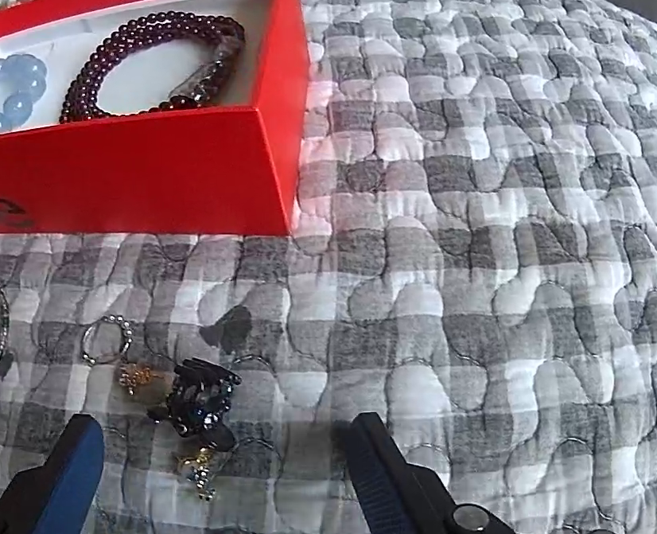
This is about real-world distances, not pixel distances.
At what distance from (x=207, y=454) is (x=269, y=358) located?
3.4 centimetres

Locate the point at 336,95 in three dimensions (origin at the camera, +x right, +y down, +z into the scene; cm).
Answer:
(0.5, -7.1, 19.7)

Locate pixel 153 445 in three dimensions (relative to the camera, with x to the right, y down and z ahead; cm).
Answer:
(-5.0, 5.3, 13.0)

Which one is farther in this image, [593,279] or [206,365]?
[593,279]

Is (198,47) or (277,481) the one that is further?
(198,47)

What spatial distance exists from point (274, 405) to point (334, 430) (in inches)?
0.74

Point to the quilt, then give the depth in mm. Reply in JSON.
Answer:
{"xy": [521, 238], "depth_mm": 160}

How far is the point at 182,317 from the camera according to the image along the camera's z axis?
15.1cm

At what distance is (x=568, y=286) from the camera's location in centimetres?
15.1

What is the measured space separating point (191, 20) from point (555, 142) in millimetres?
148

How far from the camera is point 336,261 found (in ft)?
0.515

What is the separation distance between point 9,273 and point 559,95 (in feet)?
0.812

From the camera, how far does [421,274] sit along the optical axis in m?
0.155

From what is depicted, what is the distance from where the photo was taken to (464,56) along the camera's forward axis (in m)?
0.207

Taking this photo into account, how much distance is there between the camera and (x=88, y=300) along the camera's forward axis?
156 millimetres

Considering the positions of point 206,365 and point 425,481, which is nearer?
point 425,481

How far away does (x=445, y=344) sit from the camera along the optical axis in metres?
0.143

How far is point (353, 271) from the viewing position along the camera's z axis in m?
0.155
